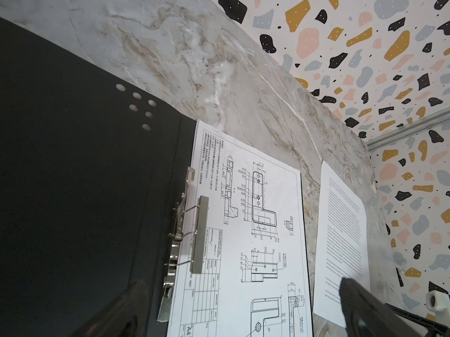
[request] In the camera image, with column numbers increasing rightward, does the metal spine clip seen at (177, 236) have a larger or smaller column number than the gripper?
[reply] smaller
[request] To get the metal spine clip seen at (177, 236) farther from the gripper, should someone slide it right or left in the camera image?
[reply] left
